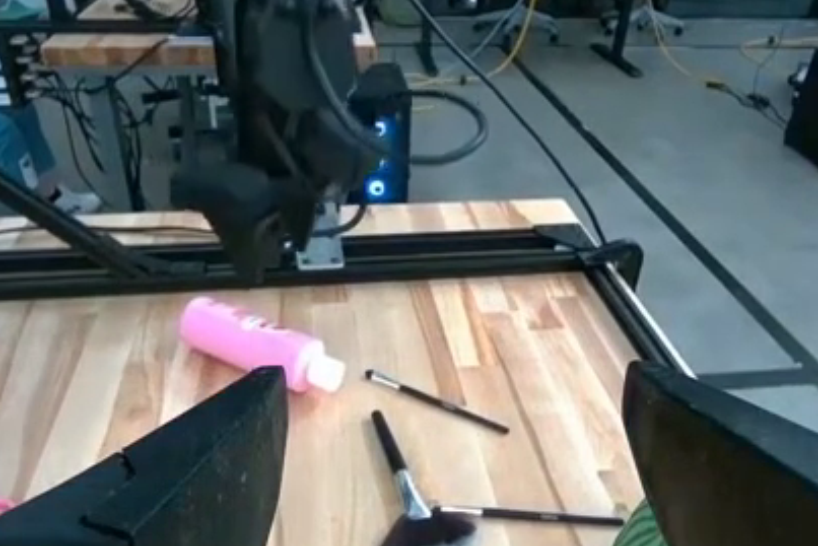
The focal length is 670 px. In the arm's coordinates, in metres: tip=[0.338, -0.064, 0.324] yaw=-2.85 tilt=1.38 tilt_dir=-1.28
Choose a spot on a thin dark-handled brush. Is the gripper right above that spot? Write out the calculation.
Thin dark-handled brush: pixel (433, 538)
Going straight down, the gripper lands: below the picture
Gap right in the picture ≈ 0.006 m
Gap up in the picture ≈ 0.214 m
Picture right, in the arm's axes = (cos(yaw), sin(yaw)) = (cos(-2.85), sin(-2.85)) = (-0.958, -0.287)
Picture up, in the arm's axes = (-sin(yaw), cos(yaw)) = (0.287, -0.958)
Move = gap right × picture right + gap up × picture up = 0.006 × (-0.958, -0.287) + 0.214 × (0.287, -0.958) = (0.056, -0.207) m
New position = tip + move = (0.338, -0.064) + (0.056, -0.207) = (0.394, -0.271) m
Distance to move = √(0.056² + (-0.207)²) = 0.214 m
Lined up (within 0.02 m)? 0.214 ≥ 0.02, so no
